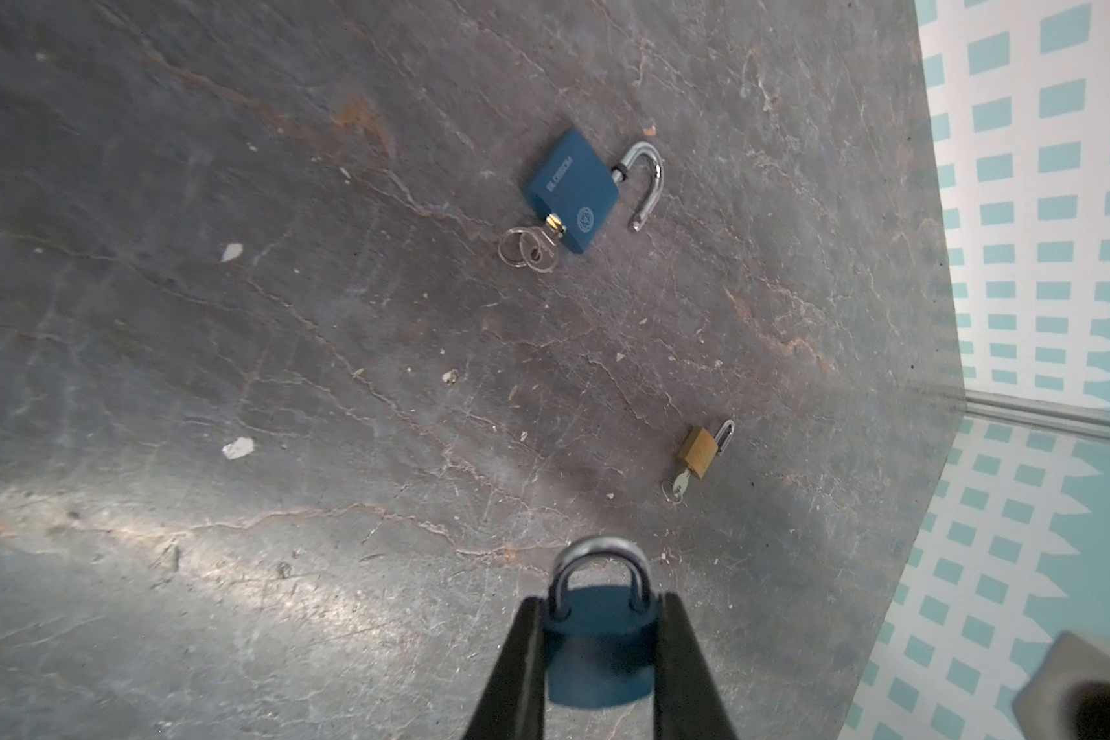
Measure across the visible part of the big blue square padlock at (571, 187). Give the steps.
True span ~ 3.7 cm
Opposite edges: (542, 165), (607, 216)
Span in the image = sqrt((607 - 542)**2 + (216 - 165)**2) = 83 px
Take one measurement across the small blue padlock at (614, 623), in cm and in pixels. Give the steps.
True span ~ 2.2 cm
Opposite edges: (543, 618), (656, 626)
Span in the image = sqrt((656 - 543)**2 + (626 - 618)**2) = 113 px
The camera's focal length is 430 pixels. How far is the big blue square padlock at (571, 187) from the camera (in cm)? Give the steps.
Depth = focal length * true span / span in the image = 430 * 3.7 / 83 = 19.2 cm
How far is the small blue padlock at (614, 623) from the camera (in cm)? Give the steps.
Depth = focal length * true span / span in the image = 430 * 2.2 / 113 = 8.4 cm
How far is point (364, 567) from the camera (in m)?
0.18
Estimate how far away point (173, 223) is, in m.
0.13
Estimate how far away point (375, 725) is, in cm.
18.8
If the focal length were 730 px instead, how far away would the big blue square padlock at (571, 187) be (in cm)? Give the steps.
Depth = focal length * true span / span in the image = 730 * 3.7 / 83 = 32.5 cm
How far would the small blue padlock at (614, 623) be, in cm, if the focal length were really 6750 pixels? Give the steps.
Depth = focal length * true span / span in the image = 6750 * 2.2 / 113 = 131.4 cm
